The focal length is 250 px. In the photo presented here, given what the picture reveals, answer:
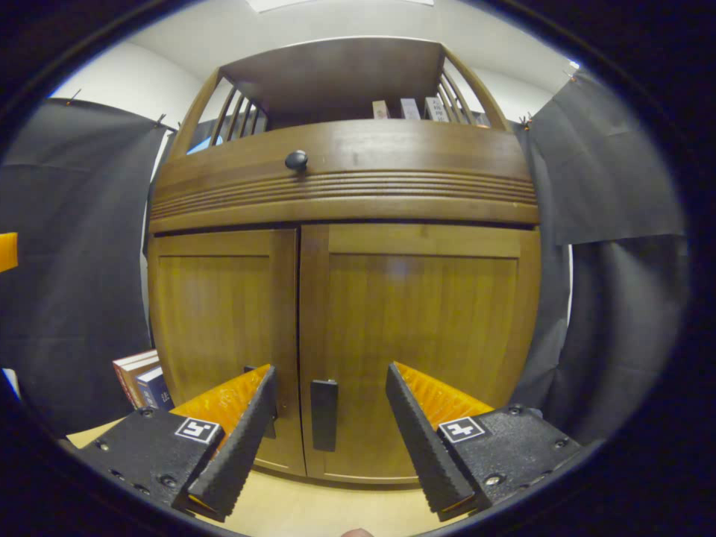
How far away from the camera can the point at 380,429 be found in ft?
0.82

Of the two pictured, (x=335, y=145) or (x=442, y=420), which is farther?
(x=335, y=145)

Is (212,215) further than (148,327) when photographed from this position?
No

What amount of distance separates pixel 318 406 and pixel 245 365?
114 millimetres

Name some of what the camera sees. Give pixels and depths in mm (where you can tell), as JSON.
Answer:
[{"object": "black drawer knob", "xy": [296, 159], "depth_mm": 237}, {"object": "light wood floor", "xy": [307, 510]}]

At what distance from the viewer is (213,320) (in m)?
0.27

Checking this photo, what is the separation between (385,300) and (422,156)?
18.7 cm

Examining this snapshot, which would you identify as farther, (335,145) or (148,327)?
(148,327)

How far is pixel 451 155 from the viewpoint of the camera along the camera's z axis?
0.765 ft

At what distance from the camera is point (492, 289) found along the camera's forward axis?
230mm

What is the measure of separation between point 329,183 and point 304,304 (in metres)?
0.15

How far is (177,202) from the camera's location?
0.27 meters

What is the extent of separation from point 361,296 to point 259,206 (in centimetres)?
16.7

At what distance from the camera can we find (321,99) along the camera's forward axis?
58.7cm

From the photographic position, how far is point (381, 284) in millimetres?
249

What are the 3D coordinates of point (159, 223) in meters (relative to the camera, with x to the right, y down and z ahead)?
(-0.309, -0.085, 0.275)

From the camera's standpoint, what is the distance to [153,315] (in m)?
0.28

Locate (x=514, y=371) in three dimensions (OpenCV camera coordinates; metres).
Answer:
(0.201, 0.141, 0.224)
